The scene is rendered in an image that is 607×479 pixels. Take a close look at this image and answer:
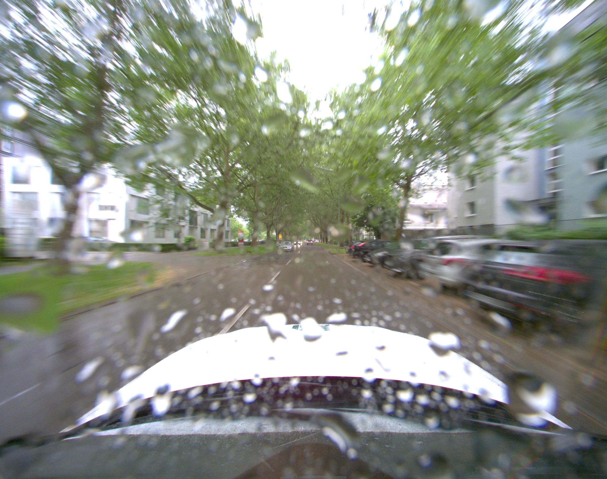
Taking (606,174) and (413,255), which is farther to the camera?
(606,174)

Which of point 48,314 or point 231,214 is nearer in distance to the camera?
point 48,314

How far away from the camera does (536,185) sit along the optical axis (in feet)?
65.6

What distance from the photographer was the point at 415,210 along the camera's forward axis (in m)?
38.1

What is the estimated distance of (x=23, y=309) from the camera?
16.2ft

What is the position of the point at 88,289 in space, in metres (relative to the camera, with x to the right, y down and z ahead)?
(-6.66, 1.54, 6.90)

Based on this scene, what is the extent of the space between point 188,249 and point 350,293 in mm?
25227

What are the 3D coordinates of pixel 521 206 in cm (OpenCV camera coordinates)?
(1881, -276, 2000)

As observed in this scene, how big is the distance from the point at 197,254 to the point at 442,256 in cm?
1985

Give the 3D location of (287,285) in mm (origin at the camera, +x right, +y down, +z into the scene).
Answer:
(-670, 1568, 7668)

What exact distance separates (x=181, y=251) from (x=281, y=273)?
18104mm

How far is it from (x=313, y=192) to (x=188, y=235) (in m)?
27.2

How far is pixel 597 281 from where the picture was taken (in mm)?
3147

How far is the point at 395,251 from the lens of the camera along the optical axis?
29.0 ft

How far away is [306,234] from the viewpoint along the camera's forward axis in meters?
24.4

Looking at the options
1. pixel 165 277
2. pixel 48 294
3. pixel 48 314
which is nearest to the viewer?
pixel 48 314

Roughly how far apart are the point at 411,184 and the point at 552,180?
10.9 meters

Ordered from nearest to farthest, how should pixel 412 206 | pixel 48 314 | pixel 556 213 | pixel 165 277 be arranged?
pixel 48 314 < pixel 165 277 < pixel 556 213 < pixel 412 206

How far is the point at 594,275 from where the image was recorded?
10.6 feet

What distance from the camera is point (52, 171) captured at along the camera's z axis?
8.25m

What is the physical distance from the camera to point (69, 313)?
5.10 meters

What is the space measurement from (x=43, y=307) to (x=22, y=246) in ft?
37.4
